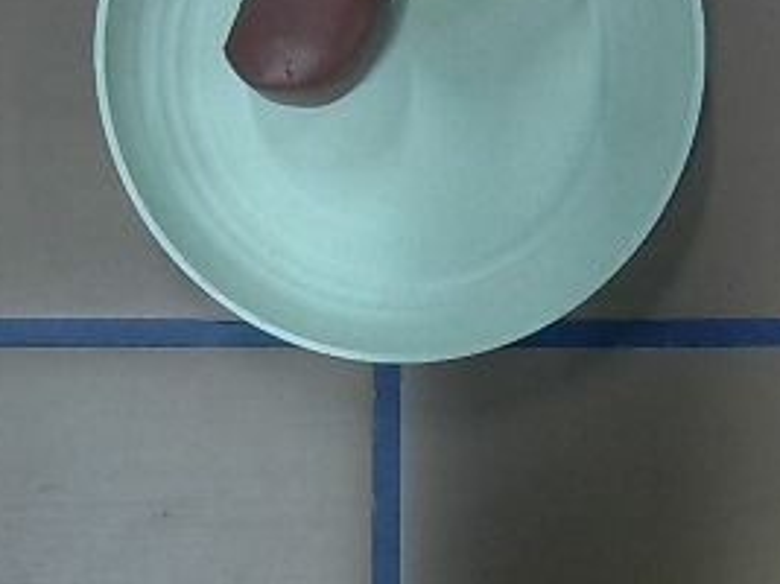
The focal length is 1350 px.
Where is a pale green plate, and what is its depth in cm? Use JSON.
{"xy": [430, 217], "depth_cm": 47.0}
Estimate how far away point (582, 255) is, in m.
0.458
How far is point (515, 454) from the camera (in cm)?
48.2
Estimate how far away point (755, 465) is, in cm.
48.3
